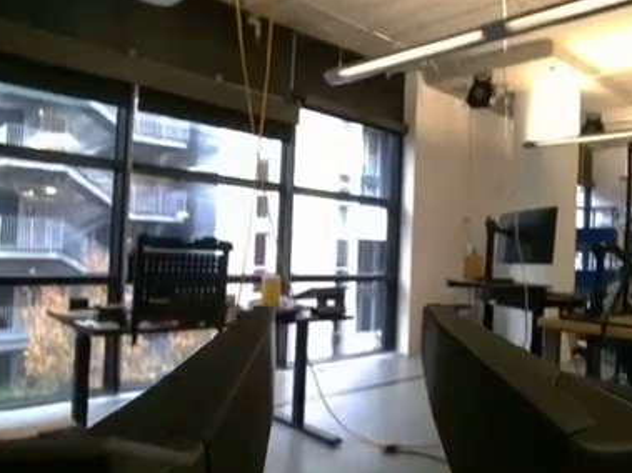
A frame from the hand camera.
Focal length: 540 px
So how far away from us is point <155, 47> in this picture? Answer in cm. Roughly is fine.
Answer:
Roughly 400 cm
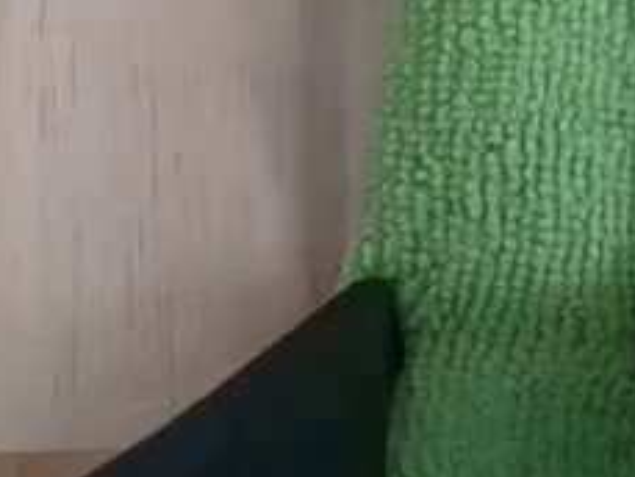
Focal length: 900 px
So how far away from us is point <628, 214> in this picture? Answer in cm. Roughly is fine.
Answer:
Roughly 10 cm
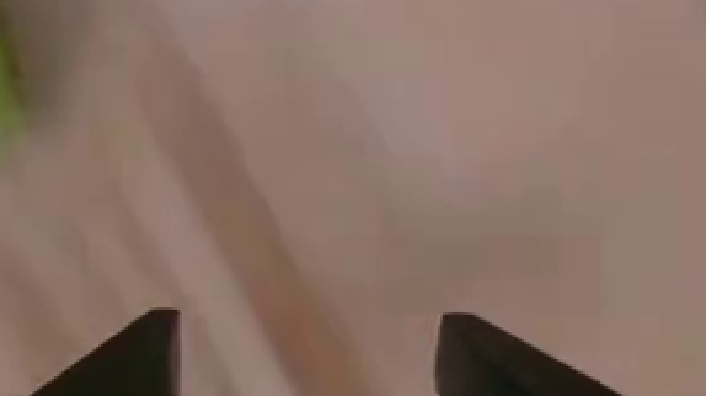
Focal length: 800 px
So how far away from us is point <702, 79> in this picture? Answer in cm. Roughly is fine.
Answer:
Roughly 14 cm
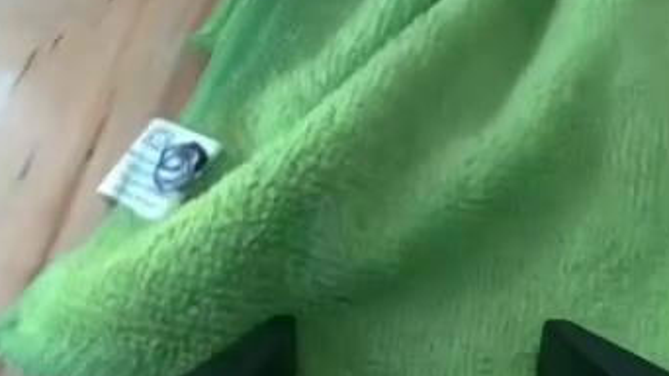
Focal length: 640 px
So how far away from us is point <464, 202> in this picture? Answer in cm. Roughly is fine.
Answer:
Roughly 12 cm
